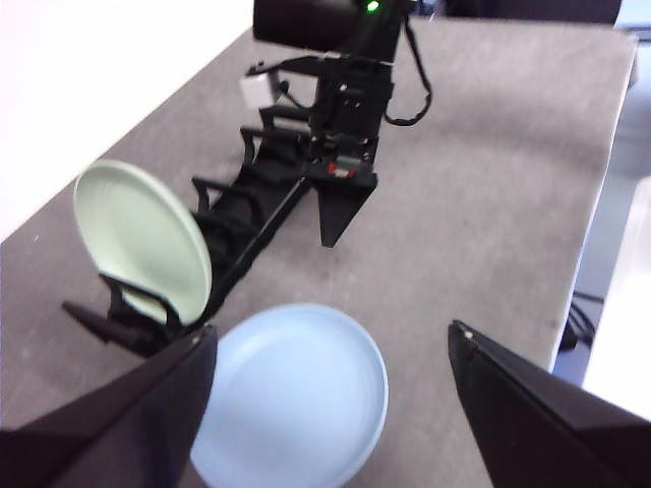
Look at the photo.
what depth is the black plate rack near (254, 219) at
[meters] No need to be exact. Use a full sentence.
The estimated depth of the black plate rack near (254, 219) from the camera is 0.60m.

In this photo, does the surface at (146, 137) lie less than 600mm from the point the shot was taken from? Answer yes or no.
no

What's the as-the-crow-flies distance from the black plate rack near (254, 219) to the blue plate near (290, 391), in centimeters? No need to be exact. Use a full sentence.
The Euclidean distance from the black plate rack near (254, 219) to the blue plate near (290, 391) measures 23cm.

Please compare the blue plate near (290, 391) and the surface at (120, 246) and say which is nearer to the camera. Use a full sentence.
Between the blue plate near (290, 391) and the surface at (120, 246), the one that comes first in depth is the blue plate near (290, 391).

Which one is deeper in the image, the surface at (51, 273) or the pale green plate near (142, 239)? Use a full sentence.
Looking at the pale green plate near (142, 239) and the surface at (51, 273), the one further back is the surface at (51, 273).

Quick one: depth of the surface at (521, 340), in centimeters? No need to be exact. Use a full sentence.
From where the picture was taken, the surface at (521, 340) is about 46cm away.

